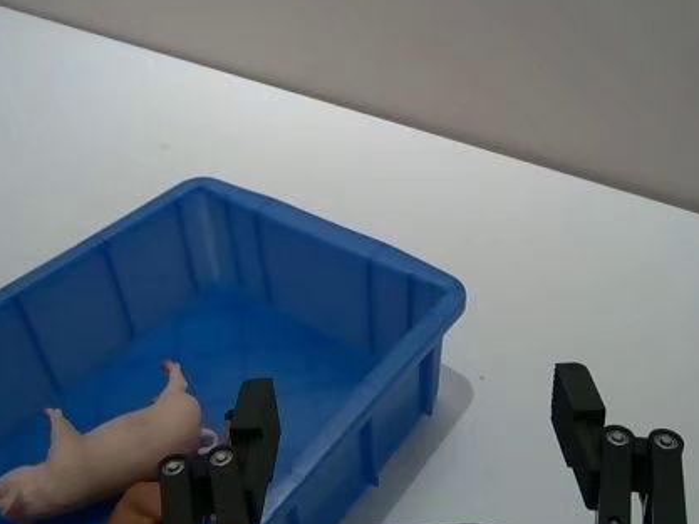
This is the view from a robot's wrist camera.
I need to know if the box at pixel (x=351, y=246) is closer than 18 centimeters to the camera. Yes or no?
No

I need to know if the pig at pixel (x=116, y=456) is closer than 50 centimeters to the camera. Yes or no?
Yes

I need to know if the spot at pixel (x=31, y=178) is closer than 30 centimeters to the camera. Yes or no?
No

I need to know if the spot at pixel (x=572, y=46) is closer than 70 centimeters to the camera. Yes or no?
Yes

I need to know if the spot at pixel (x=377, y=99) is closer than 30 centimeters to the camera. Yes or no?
No

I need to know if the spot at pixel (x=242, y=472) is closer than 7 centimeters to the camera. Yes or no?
No

